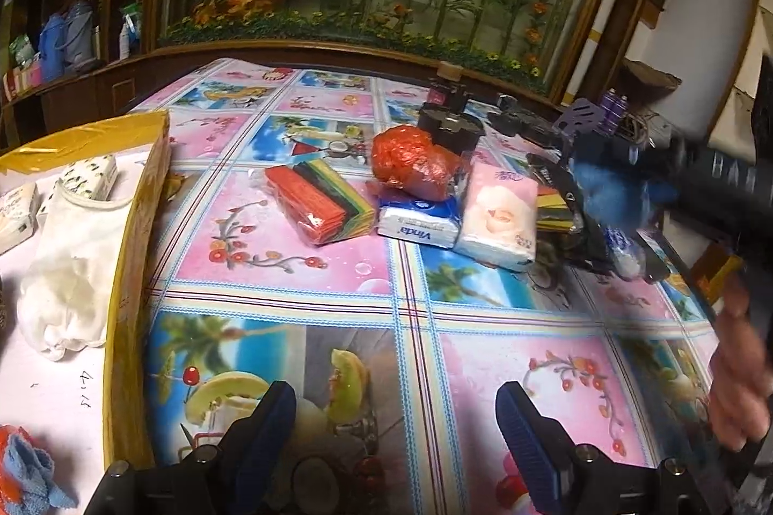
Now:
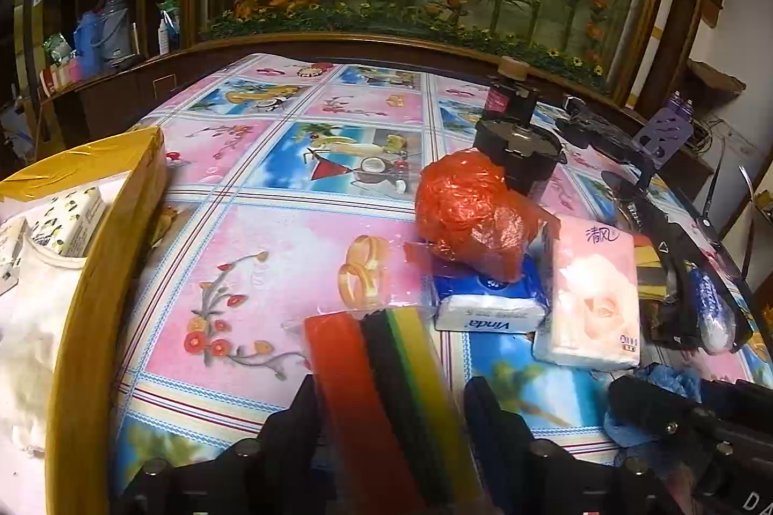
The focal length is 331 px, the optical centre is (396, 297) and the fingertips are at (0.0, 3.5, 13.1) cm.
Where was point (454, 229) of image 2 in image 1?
[401, 166]
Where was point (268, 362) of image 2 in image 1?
[278, 263]
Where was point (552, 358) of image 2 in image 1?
[466, 249]
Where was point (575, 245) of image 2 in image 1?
[484, 179]
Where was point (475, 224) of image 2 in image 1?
[415, 161]
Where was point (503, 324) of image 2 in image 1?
[426, 234]
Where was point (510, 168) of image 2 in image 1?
[441, 139]
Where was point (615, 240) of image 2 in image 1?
[519, 180]
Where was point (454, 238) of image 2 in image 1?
[401, 173]
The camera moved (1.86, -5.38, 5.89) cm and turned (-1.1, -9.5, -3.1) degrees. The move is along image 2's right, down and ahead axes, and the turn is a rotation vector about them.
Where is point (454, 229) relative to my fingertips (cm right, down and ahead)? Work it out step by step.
Same point in image 1: (401, 166)
Lens distortion: too large to triangulate
Depth by eye: about 13.6 cm
Right of the camera: about 2.5 cm
Down from the camera: about -2.9 cm
Offset = (right, down, depth) - fingertips = (2.5, -2.9, 13.6) - (0.0, 3.5, 13.1) = (2.5, -6.4, 0.5) cm
Between the fingers? no
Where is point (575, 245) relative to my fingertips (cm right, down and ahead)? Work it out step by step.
Same point in image 1: (484, 179)
Lens distortion: too large to triangulate
Depth by eye: about 14.9 cm
Right of the camera: about 9.1 cm
Down from the camera: about -2.6 cm
Offset = (right, down, depth) - fingertips = (9.1, -2.6, 14.9) - (0.0, 3.5, 13.1) = (9.1, -6.1, 1.8) cm
Between the fingers? no
